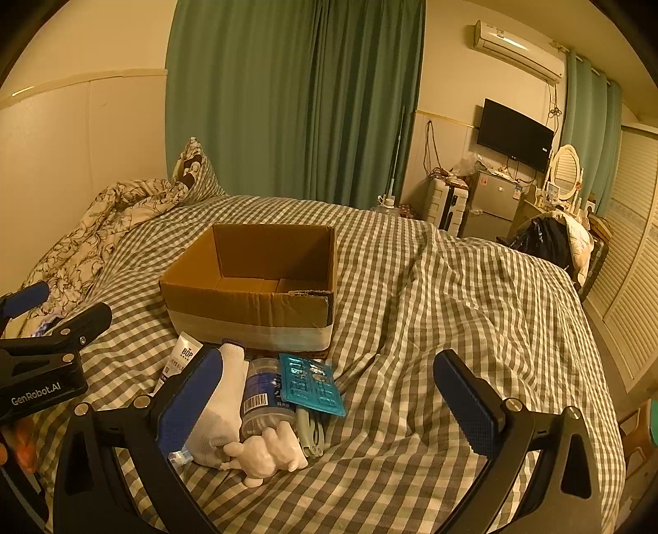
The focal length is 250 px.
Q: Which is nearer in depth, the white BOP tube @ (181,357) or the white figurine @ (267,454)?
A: The white figurine is the nearer one.
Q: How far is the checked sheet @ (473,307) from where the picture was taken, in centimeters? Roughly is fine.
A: Approximately 35 cm.
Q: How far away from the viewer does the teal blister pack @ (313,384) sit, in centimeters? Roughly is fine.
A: Its depth is about 25 cm.
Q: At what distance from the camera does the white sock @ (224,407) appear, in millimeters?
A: Close to 190 mm.
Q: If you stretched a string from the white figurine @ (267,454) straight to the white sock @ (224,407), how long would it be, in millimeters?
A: That's roughly 57 mm.
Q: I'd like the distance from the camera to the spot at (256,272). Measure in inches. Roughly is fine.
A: The camera is 18 in from the spot at (256,272).
